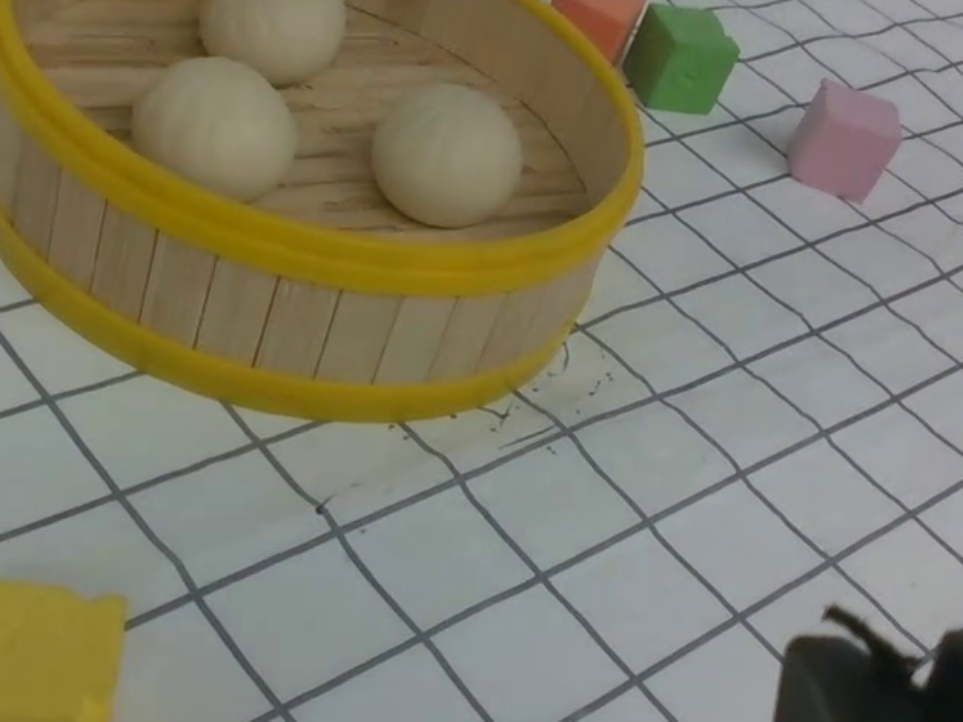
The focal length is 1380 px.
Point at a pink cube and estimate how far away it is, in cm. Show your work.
Position in the image: (848, 132)
Edges: (822, 189), (869, 94)
Size in pixels = sqrt((869 - 822)**2 + (189 - 94)**2) = 106 px
Real size ~ 4.6 cm
Depth = focal length * real size / size in pixels = 1380 * 4.6 / 106 = 59.9 cm
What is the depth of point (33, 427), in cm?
39.1
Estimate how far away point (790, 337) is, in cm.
53.4
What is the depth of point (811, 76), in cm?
72.4
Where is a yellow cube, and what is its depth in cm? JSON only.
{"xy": [28, 701], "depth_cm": 29.0}
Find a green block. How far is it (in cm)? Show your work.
Position in the image: (684, 52)
Edges: (657, 110), (703, 9)
Size in pixels = sqrt((703 - 657)**2 + (110 - 9)**2) = 111 px
Real size ~ 4.9 cm
Depth = focal length * real size / size in pixels = 1380 * 4.9 / 111 = 60.9 cm
